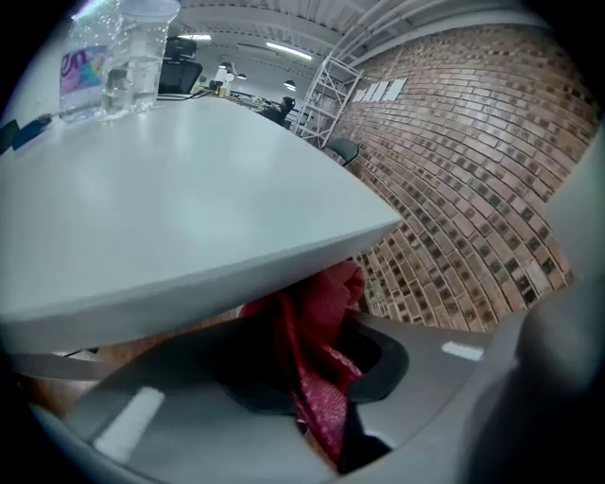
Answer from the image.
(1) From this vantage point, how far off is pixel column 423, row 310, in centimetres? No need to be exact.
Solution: Close to 54 cm.
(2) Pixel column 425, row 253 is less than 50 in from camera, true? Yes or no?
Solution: Yes
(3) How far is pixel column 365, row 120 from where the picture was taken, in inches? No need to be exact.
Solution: The depth is 51 in.
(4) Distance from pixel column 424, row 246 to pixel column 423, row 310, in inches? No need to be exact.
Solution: Best guess: 13 in.
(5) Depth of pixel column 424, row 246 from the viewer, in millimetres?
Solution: Around 616 mm.
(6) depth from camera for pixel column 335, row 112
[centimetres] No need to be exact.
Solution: 204 cm or so.
